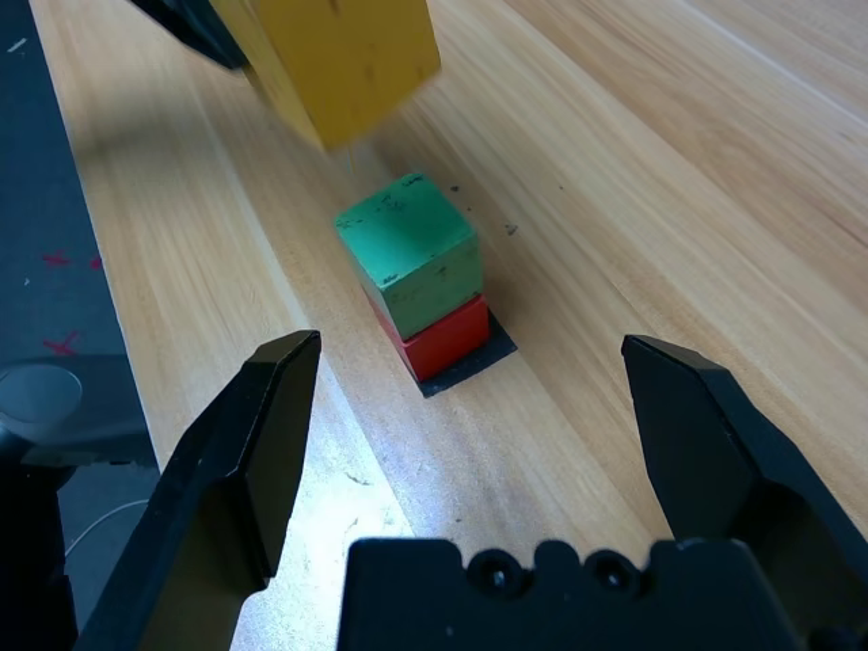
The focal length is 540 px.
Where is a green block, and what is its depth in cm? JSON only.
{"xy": [414, 247], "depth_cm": 19.4}
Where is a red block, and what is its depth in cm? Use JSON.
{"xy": [459, 332], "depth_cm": 23.7}
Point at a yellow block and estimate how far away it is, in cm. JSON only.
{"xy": [335, 64], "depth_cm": 12.0}
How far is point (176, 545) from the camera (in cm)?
6.8
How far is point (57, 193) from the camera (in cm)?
143.2
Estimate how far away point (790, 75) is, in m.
0.31
